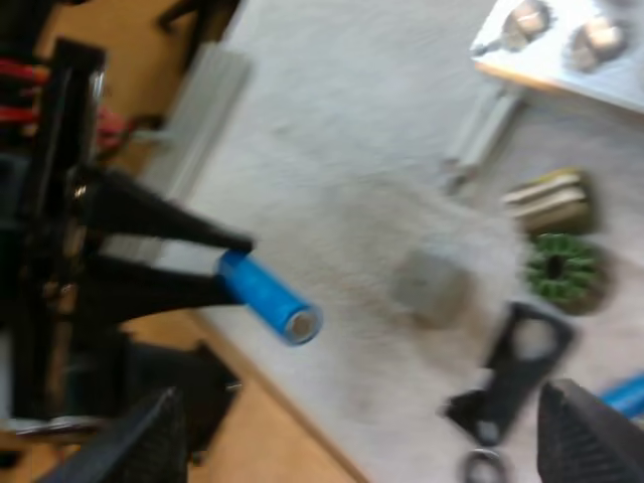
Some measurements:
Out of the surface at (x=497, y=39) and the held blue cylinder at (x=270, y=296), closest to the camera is the held blue cylinder at (x=270, y=296).
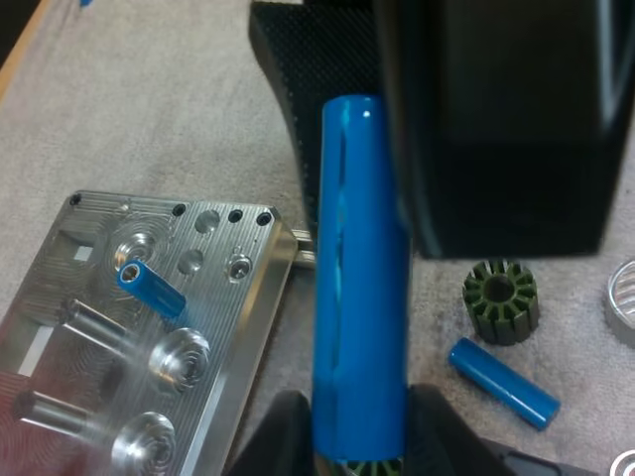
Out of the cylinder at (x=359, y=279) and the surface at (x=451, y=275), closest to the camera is the cylinder at (x=359, y=279).
